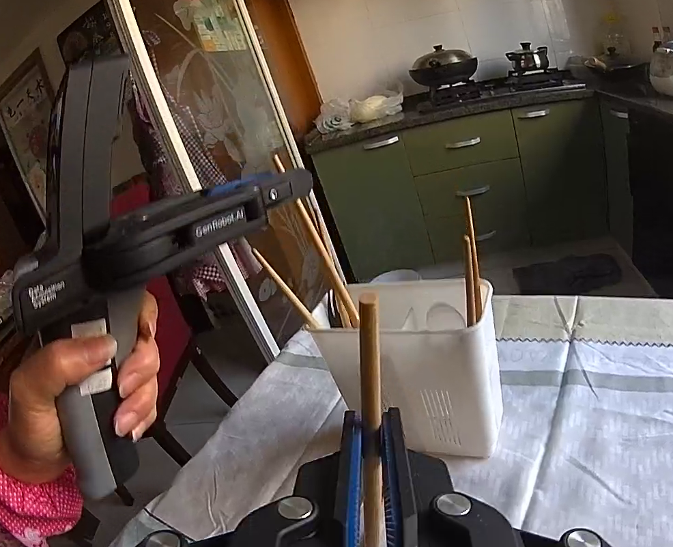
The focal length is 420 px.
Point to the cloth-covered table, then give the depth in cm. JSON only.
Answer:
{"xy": [628, 421], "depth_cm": 30.6}

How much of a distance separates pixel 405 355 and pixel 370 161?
1556mm

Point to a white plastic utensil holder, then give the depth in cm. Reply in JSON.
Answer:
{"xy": [423, 366], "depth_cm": 30.0}

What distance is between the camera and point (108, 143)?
0.152 m

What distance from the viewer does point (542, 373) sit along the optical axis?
0.400 meters

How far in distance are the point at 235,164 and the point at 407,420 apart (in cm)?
103.9

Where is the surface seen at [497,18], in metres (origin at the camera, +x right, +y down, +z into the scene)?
(0.789, -1.345, 1.764)

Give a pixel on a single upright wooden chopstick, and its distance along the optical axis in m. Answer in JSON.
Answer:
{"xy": [368, 366], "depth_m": 0.117}

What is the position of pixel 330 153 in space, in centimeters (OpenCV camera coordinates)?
(-2.9, -51.7, 176.1)

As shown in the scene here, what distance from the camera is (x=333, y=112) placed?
1.898 m

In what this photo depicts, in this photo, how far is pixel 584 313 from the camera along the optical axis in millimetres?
453

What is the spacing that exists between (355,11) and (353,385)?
2.140 m

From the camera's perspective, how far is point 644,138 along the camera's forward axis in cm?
108.4

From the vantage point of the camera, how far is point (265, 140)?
4.846 ft

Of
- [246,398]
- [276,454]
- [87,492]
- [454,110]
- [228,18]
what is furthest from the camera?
[454,110]

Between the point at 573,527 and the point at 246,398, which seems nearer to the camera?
the point at 573,527

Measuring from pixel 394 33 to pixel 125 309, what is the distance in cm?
218.2

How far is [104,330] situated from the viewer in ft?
0.565

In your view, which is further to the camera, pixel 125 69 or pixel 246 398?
pixel 246 398

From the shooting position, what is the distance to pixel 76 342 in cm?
16.0
